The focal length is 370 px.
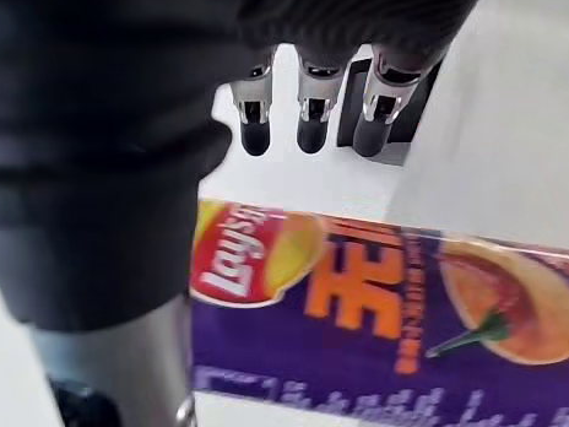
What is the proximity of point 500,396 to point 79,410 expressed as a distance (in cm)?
9.7

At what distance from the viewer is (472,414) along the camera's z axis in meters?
0.10

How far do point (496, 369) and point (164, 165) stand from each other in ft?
0.30

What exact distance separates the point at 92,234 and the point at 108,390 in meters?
0.03

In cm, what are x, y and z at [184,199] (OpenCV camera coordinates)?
(-1.6, -0.2, 5.9)

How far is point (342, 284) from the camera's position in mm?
100

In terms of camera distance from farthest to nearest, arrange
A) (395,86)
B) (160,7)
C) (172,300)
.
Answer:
(395,86), (172,300), (160,7)

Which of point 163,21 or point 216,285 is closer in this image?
point 163,21

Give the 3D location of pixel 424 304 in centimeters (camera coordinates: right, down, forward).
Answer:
(3.6, 2.4, 9.9)

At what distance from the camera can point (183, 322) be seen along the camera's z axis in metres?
0.07

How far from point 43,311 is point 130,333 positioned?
0.01m

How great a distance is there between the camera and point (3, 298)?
0.192 ft

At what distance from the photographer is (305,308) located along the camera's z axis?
0.10m

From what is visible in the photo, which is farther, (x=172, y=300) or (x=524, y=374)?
(x=524, y=374)

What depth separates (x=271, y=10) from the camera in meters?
0.06

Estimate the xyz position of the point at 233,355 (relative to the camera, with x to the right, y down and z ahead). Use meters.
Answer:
(-0.013, 0.037, 0.095)

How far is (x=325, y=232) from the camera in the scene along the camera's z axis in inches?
4.33

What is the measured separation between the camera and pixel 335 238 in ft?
0.36

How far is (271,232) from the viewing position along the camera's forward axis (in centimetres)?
10.8

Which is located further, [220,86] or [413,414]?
[413,414]

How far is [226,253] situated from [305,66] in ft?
0.28

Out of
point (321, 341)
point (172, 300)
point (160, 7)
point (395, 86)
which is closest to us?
point (160, 7)
